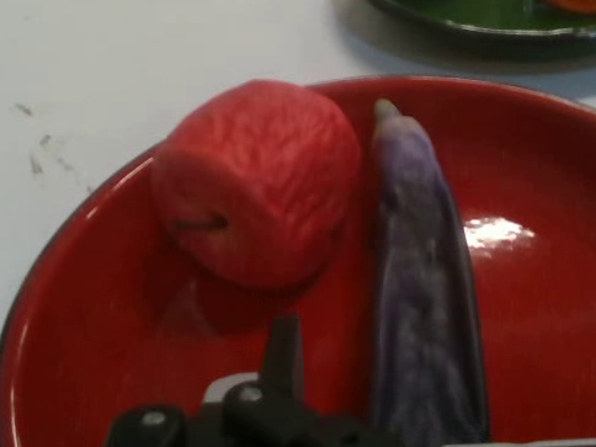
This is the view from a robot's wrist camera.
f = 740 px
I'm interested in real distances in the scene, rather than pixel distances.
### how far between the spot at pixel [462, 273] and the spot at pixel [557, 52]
18 centimeters.

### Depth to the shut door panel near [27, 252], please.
This image doesn't seem to have a shut door panel in it.

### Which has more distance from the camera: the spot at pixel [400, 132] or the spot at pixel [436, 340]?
The spot at pixel [400, 132].

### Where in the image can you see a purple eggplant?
[422, 288]

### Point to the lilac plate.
This photo doesn't show any lilac plate.

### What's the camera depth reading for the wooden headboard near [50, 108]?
I can't spot any wooden headboard.

